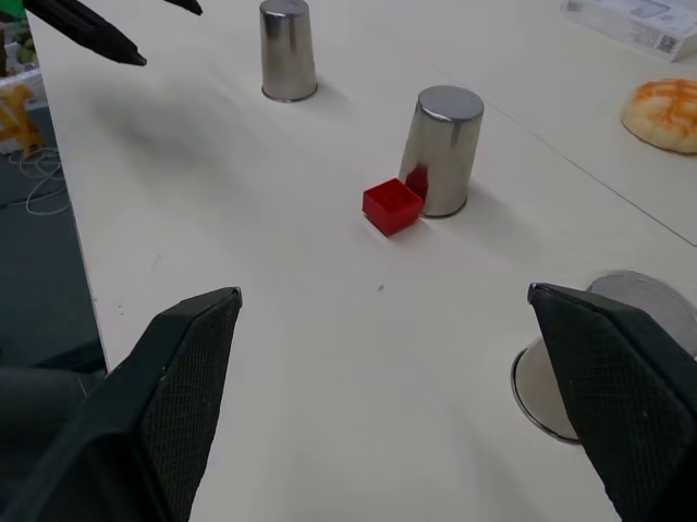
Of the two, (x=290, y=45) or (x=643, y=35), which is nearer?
(x=290, y=45)

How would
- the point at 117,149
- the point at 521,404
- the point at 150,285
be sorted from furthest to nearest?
the point at 117,149 → the point at 150,285 → the point at 521,404

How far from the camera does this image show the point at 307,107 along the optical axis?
0.410m

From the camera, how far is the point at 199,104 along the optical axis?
0.406 metres

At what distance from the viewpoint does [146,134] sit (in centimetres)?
37.4

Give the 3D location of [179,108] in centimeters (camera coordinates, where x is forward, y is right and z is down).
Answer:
(40.2, -15.4, -14.3)

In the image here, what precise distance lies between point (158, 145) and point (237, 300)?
312 millimetres

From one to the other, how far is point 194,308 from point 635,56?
25.08 inches

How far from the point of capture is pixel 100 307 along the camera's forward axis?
261 mm

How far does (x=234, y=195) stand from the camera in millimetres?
327

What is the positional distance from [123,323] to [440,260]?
204mm

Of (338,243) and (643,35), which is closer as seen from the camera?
(338,243)

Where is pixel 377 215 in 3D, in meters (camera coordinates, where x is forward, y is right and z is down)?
(0.302, 0.024, -0.031)

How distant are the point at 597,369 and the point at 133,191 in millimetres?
334

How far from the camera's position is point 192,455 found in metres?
0.071

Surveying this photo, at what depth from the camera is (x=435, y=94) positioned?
0.284 meters

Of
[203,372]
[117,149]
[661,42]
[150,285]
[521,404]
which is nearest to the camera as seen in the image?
[203,372]

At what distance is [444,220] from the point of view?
12.43 inches

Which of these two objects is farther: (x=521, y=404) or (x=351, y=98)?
(x=351, y=98)

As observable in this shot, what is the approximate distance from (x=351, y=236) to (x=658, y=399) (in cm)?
24.6

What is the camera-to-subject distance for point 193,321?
0.076 metres

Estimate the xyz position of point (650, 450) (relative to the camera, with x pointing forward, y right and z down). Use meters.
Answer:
(0.063, 0.046, 0.028)
